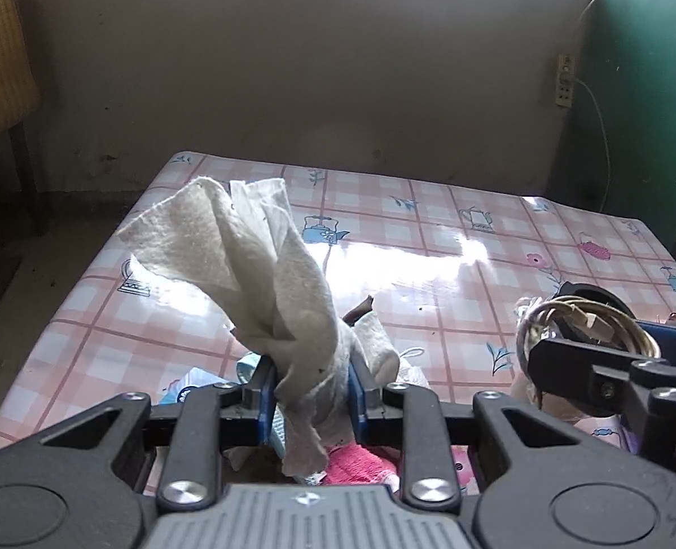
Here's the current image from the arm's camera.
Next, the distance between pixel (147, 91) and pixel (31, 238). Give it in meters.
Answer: About 0.574 m apart.
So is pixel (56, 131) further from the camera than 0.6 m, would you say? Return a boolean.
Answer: True
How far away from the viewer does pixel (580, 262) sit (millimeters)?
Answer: Looks like 523 mm.
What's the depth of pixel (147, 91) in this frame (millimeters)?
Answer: It's about 969 mm away.
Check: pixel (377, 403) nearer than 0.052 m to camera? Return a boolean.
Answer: False
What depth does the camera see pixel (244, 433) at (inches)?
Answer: Approximately 3.8 in.
